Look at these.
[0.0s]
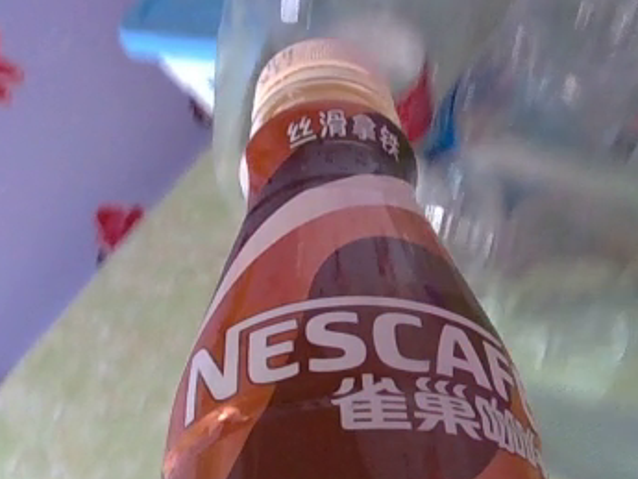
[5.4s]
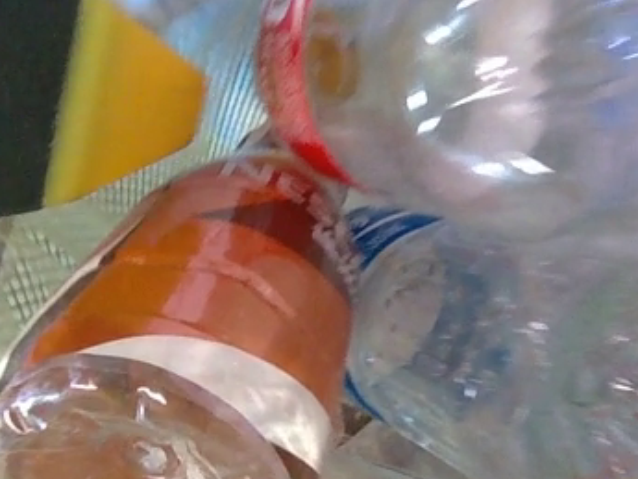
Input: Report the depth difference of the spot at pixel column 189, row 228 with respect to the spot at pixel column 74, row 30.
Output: about 0.020 meters
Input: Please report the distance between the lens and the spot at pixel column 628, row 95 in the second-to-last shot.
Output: about 0.253 meters
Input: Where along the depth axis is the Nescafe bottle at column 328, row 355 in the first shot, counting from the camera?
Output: about 0.086 meters
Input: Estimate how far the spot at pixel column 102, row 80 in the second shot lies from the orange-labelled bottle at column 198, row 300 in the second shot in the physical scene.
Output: about 0.038 meters
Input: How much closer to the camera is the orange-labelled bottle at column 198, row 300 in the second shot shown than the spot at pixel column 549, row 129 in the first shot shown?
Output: 0.145 meters
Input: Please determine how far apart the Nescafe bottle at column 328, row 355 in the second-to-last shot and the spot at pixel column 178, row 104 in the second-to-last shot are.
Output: about 0.816 meters
